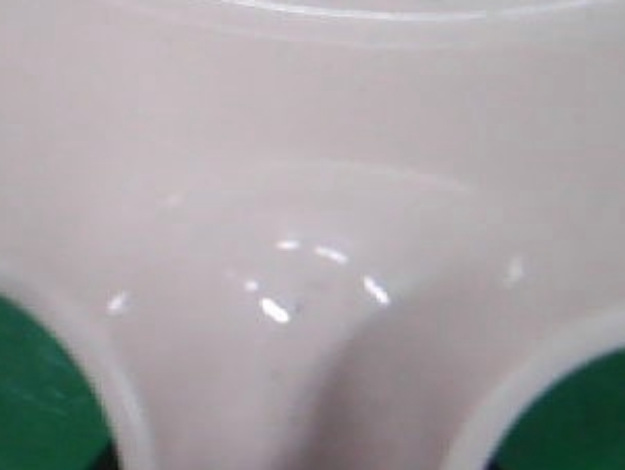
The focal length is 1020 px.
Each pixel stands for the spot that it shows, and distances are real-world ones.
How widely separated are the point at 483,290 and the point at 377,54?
0.05m

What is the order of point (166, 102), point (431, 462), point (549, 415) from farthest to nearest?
point (549, 415)
point (166, 102)
point (431, 462)

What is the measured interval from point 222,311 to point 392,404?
21 mm

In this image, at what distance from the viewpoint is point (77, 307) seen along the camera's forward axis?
114mm

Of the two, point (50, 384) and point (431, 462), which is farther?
point (50, 384)

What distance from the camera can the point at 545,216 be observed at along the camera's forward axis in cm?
11.3

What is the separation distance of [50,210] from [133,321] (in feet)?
0.05

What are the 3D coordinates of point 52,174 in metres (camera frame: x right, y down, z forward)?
(-0.029, -0.007, 0.115)

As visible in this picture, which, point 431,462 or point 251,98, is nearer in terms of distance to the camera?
point 431,462

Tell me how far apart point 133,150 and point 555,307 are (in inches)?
2.01

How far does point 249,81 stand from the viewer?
137mm

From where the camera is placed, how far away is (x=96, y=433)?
20.0cm

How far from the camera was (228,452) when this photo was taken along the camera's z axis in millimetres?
100

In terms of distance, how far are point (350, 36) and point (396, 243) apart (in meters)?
0.04

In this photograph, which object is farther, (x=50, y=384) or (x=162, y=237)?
(x=50, y=384)

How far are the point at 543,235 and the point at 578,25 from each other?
0.04m

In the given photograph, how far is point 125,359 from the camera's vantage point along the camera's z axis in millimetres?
109

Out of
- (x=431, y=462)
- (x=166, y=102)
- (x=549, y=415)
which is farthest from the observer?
(x=549, y=415)

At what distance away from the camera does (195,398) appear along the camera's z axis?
0.338 feet

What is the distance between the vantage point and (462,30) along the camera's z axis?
14.5 centimetres

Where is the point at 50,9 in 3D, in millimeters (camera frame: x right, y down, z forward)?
(-35, -30, 135)

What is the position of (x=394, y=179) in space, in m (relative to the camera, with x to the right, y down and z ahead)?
(0.009, -0.006, 0.118)

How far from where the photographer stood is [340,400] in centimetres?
10.2
